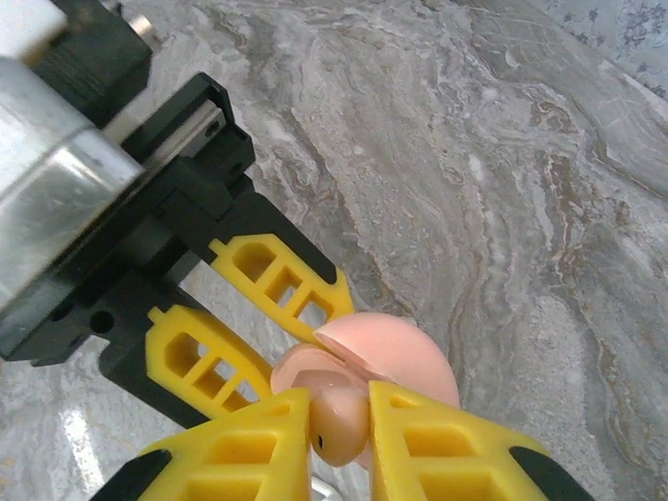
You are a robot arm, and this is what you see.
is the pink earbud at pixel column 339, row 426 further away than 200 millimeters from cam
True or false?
False
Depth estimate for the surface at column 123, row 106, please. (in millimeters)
72
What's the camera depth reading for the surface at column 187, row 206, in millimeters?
114
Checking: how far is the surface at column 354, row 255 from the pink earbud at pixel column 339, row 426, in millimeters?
256
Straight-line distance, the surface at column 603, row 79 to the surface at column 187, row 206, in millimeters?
530
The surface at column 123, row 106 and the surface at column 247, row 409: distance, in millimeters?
61
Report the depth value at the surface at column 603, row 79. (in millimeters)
465
